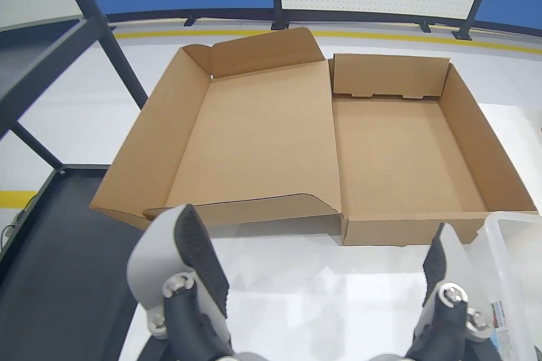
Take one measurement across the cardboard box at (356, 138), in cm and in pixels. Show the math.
Actual span ≈ 46.0 cm
Opposite edges: (136, 120), (504, 151)
Apparent span = √((504 − 136)² + (151 − 120)²) = 369 px
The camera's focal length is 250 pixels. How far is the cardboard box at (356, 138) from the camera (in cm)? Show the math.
Distance = focal length × actual span / apparent span = 250 × 46.0 / 369 = 31.2 cm
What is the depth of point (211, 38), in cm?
147.6
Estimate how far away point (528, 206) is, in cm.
26.4
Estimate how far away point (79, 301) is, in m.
0.277
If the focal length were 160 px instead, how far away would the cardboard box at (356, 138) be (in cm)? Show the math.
Distance = focal length × actual span / apparent span = 160 × 46.0 / 369 = 19.9 cm
